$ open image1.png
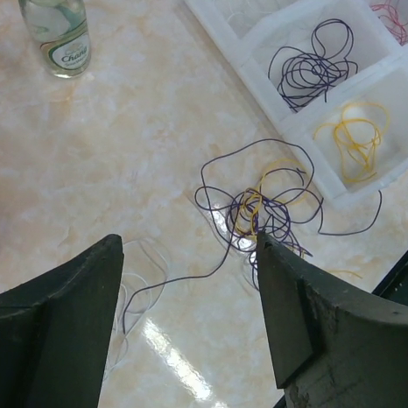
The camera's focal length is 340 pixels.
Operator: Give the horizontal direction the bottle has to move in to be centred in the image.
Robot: right
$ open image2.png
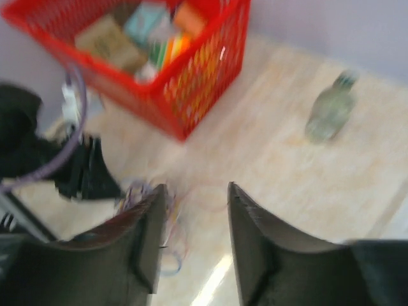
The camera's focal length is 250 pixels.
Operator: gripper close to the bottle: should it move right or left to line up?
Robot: right
